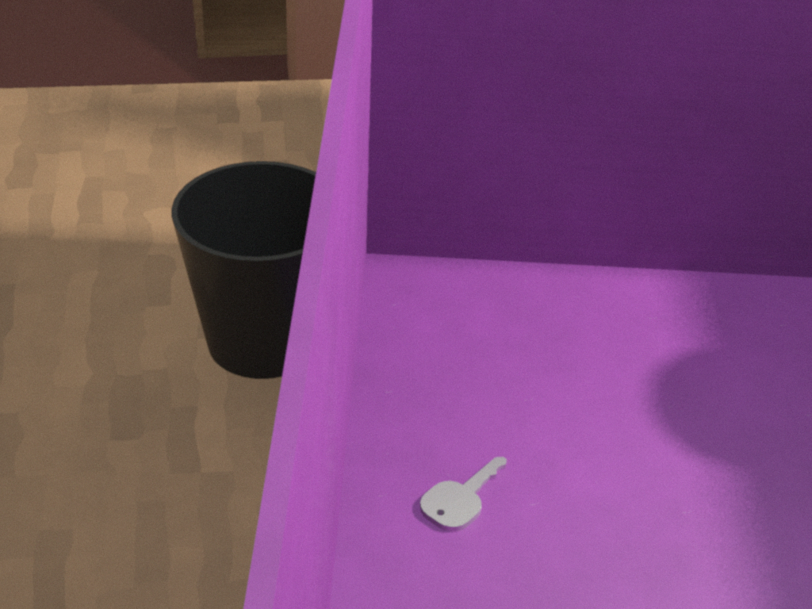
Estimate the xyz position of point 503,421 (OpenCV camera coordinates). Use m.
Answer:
(0.051, 0.061, 0.677)

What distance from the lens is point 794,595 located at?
1.952 feet

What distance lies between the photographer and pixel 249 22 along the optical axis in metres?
2.586

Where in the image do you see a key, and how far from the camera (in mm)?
(457,499), 628 mm

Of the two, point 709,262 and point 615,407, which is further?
point 709,262

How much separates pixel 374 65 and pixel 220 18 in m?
1.971

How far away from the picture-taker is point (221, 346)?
69.1 cm

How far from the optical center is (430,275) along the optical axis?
0.772 meters

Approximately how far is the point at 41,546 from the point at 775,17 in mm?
455

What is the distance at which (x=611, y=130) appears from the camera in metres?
0.726

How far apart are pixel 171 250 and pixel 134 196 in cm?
6.5

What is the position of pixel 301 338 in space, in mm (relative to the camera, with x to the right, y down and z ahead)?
(-31, 10, 389)

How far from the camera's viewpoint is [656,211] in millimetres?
759

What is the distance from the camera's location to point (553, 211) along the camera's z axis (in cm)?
76.2

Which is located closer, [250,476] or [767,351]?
[250,476]

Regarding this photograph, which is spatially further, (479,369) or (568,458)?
(479,369)

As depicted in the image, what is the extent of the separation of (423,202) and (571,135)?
0.095 meters

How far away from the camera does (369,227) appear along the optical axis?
77.5 cm
